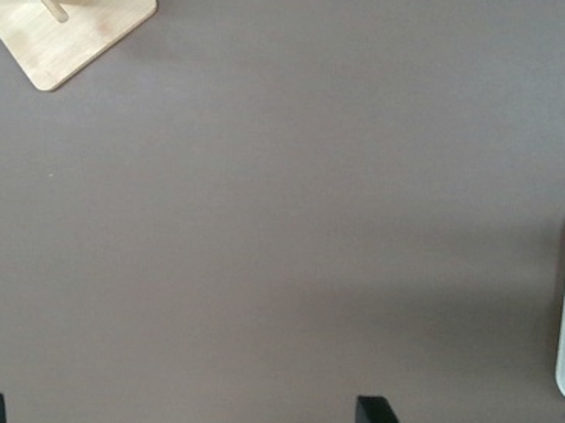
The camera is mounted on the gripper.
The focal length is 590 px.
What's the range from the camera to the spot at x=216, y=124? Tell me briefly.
The spot at x=216, y=124 sits about 63.5cm away.
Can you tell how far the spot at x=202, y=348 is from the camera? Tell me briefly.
It's about 66.3cm away.
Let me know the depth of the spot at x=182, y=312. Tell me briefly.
I'd estimate 65.8cm.
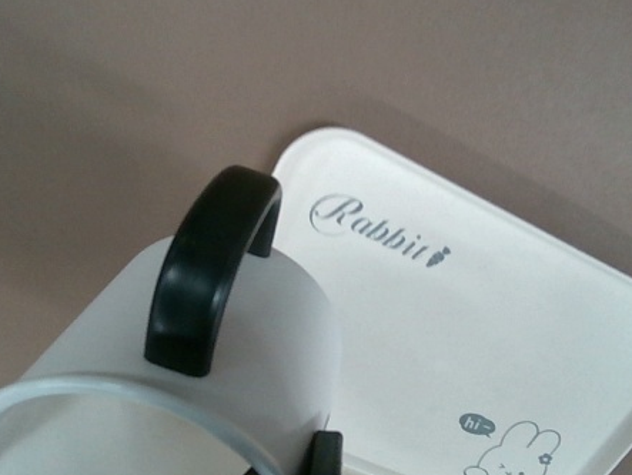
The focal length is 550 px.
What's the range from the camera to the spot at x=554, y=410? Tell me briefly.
The spot at x=554, y=410 sits about 37.1cm away.
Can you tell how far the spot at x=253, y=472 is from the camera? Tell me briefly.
It's about 12.8cm away.
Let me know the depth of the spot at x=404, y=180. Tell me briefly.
I'd estimate 31.9cm.
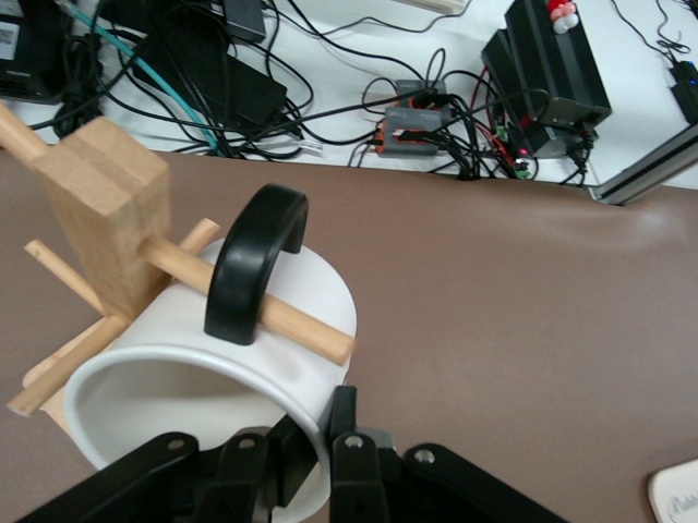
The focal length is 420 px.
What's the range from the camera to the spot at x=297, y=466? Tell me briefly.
The spot at x=297, y=466 sits about 10.9cm away.
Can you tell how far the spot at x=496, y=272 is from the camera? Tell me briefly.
It's about 59.8cm away.
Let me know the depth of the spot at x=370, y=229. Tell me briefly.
I'd estimate 55.6cm.
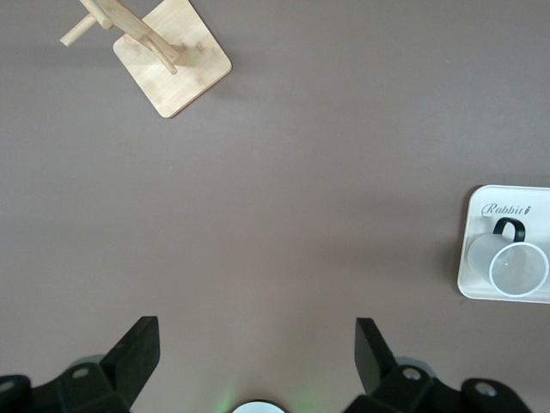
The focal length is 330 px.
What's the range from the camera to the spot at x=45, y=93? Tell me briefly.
The spot at x=45, y=93 sits about 62.6cm away.
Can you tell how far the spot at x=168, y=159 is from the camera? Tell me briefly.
It's about 63.5cm away.
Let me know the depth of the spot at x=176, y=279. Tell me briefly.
I'd estimate 67.5cm.
